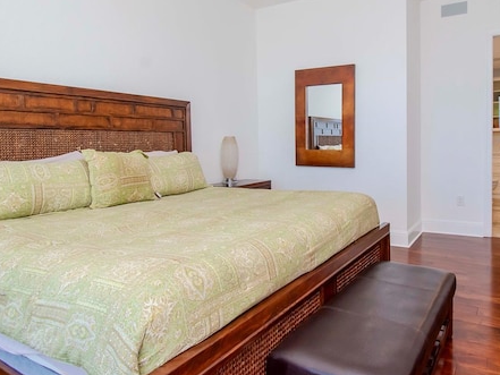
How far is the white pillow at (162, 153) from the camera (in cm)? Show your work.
Edge pixels: (144, 154), (178, 152)
Physical size ≈ 29.7 cm
Size in the image = √((178 - 144)² + (154 - 152)²) = 34 px
Focal length ≈ 360 px
Distance from the camera = focal length · physical size / size in the image = 360 · 29.7 / 34 = 314.5 cm
